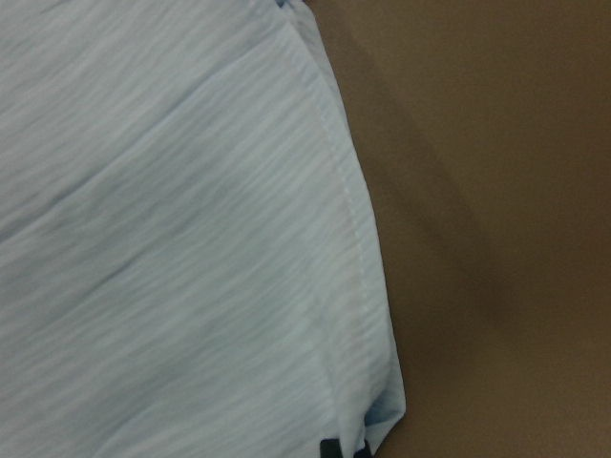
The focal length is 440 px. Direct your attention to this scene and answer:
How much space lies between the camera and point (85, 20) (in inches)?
6.37

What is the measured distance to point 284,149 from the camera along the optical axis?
0.160 m

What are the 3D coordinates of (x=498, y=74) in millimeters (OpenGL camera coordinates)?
(71, 56, -163)

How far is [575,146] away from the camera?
0.530 ft

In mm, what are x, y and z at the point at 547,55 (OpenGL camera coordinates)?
(89, 64, -164)

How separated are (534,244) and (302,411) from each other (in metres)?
0.102

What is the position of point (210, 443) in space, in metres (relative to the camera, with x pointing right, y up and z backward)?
(-0.034, -0.075, -0.154)

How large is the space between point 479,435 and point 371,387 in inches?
1.72

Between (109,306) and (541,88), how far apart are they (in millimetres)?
175

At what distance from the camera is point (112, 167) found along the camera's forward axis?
15.9cm

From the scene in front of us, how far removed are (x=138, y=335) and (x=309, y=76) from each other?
0.111 m

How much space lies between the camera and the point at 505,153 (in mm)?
161

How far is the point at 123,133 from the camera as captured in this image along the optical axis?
0.525 ft

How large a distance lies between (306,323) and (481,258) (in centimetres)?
6.7

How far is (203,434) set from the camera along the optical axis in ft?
0.505

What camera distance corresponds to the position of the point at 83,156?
6.28 inches

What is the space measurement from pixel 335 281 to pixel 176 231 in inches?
2.34

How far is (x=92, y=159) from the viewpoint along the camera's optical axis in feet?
0.523
